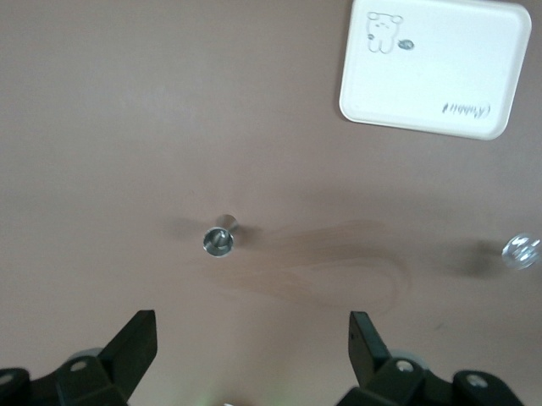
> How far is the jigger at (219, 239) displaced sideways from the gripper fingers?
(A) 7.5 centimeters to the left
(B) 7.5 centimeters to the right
A
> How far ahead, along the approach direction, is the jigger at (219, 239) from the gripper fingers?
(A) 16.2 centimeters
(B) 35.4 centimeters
B
